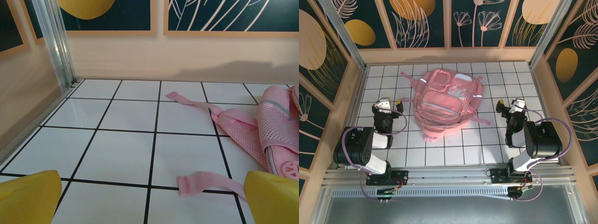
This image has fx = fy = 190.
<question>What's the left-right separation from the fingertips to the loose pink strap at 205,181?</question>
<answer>From here, 6.8 cm to the right.</answer>
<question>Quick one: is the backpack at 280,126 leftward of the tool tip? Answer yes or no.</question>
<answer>No.</answer>
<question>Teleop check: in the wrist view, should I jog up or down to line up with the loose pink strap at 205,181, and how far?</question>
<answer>Approximately 10.3 cm down.</answer>
